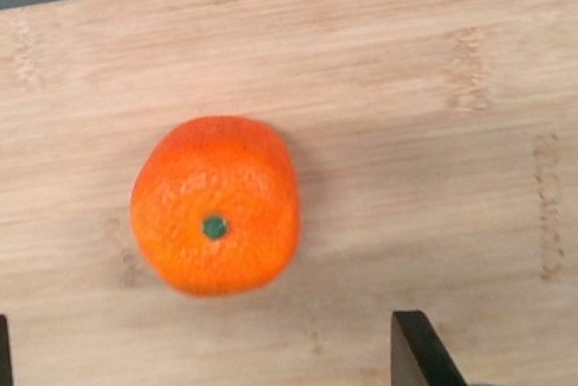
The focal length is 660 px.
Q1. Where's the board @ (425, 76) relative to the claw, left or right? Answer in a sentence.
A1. With the gripper as reference, the board @ (425, 76) sits to the right.

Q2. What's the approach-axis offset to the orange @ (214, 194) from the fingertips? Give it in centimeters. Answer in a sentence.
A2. Moving straight along its axis, the tool tip reaches the level of the orange @ (214, 194) after 6.8 centimeters.

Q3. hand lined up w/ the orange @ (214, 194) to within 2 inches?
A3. Yes

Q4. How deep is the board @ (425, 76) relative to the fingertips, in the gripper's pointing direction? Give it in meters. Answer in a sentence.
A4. Only counting the approach direction, the board @ (425, 76) is forward of the fingertip plane by 0.116 meters.

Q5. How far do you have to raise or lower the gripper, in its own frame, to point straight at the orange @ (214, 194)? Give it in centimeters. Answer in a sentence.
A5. The gripper's vertical error to the orange @ (214, 194), expressed in its own frame, is 2.6 centimeters up.

